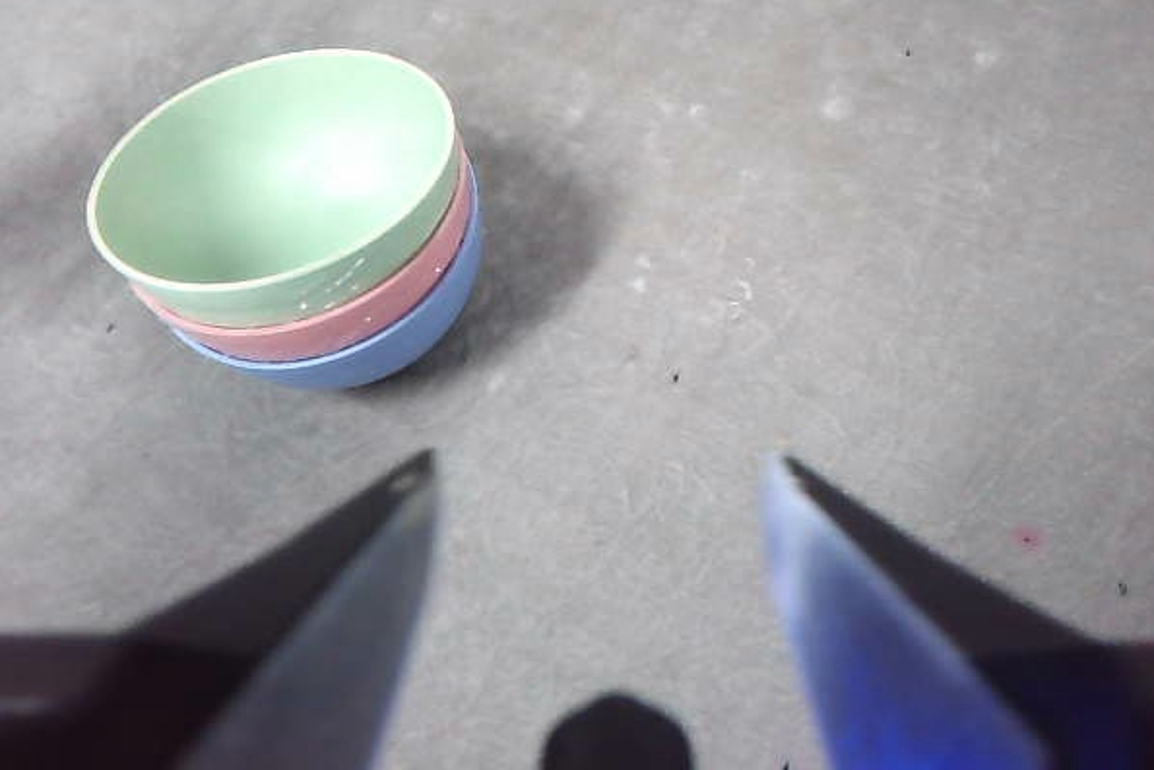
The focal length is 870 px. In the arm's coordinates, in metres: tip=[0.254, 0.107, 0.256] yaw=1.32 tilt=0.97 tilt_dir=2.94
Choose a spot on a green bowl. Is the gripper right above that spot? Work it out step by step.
Green bowl: pixel (284, 183)
Spot straight below the gripper: (646, 730)
Offset right in the image ≈ -0.172 m
Offset up in the image ≈ 0.239 m
Image right, in the arm's axes = (cos(yaw), sin(yaw)) = (cos(1.32), sin(1.32)) = (0.248, 0.969)
Image up, in the arm's axes = (-sin(yaw), cos(yaw)) = (-0.969, 0.248)
Move = offset right × image right + offset up × image up = -0.172 × (0.248, 0.969) + 0.239 × (-0.969, 0.248) = (-0.274, -0.107) m
Target = tip + move = (0.254, 0.107) + (-0.274, -0.107) = (-0.020, 0.000) m
Length of the move = √((-0.274)² + (-0.107)²) = 0.294 m
Lined up (within 0.02 m)? 0.294 ≥ 0.02, so no
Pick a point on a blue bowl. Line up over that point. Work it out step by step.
Blue bowl: pixel (408, 338)
Spot straight below the gripper: (646, 730)
Offset right in the image ≈ -0.095 m
Offset up in the image ≈ 0.140 m
Image right, in the arm's axes = (cos(yaw), sin(yaw)) = (cos(1.32), sin(1.32)) = (0.248, 0.969)
Image up, in the arm's axes = (-sin(yaw), cos(yaw)) = (-0.969, 0.248)
Move = offset right × image right + offset up × image up = -0.095 × (0.248, 0.969) + 0.140 × (-0.969, 0.248) = (-0.159, -0.057) m
Target = tip + move = (0.254, 0.107) + (-0.159, -0.057) = (0.095, 0.050) m
Length of the move = √((-0.159)² + (-0.057)²) = 0.169 m
Lined up before moving (within 0.02 m)? 0.169 ≥ 0.02, so no
